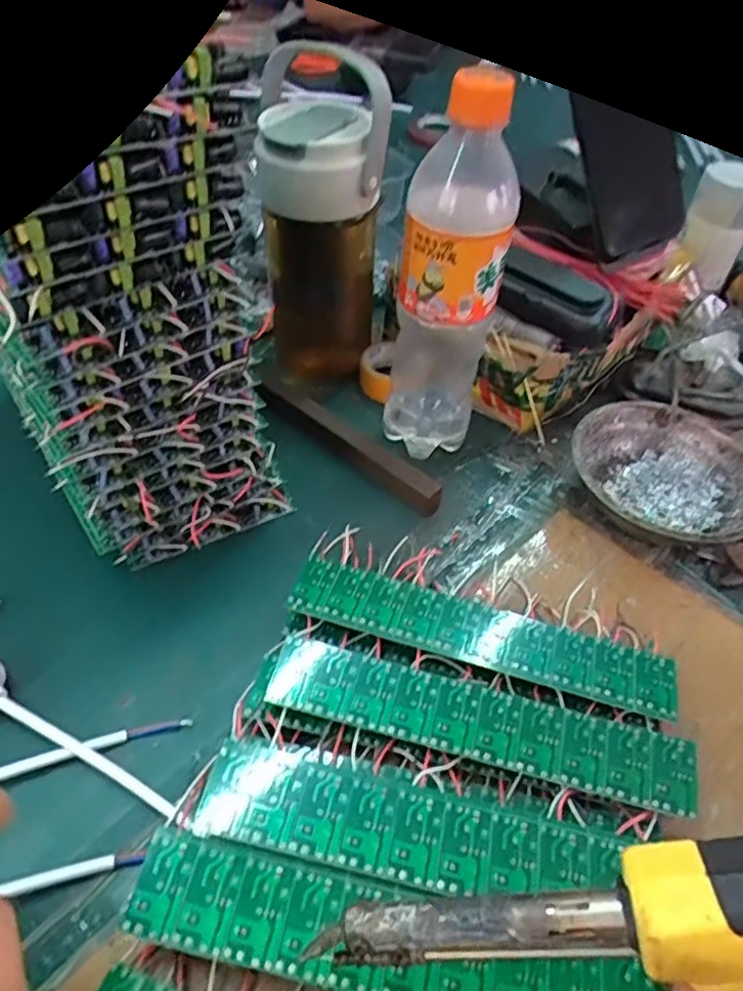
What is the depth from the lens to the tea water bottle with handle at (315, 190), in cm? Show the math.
Opposite edges: (331, 43), (298, 381)
Physical size across the line of sight: about 24.5 cm
Apparent size = sqrt((331 - 298)^2 + (381 - 43)^2) = 340 px
Focal length: about 650 px
Distance from the camera = focal length * physical size / apparent size = 650 * 24.5 / 340 = 46.8 cm
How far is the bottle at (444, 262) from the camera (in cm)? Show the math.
Opposite edges: (501, 67), (411, 457)
Physical size across the line of sight: about 25.0 cm
Apparent size = sqrt((501 - 411)^2 + (457 - 67)^2) = 400 px
Distance from the camera = focal length * physical size / apparent size = 650 * 25.0 / 400 = 40.6 cm
